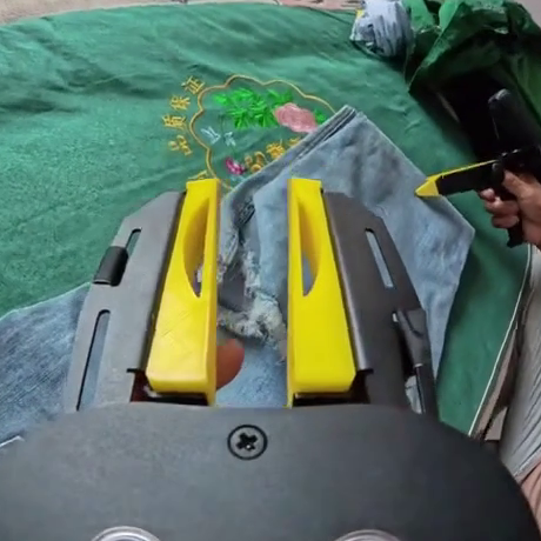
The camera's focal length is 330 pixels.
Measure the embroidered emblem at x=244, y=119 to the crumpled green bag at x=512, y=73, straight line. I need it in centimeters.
Roughly 85.1 cm.

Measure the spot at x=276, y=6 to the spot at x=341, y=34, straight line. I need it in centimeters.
Roughly 23.4 cm.

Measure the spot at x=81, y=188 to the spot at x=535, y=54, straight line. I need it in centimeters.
Roughly 138.5 cm.

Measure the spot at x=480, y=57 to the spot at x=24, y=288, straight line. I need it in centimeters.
Roughly 109.4 cm.

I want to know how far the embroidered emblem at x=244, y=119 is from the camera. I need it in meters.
Roughly 0.536 m.

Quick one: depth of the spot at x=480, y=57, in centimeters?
Roughly 67.2 cm.

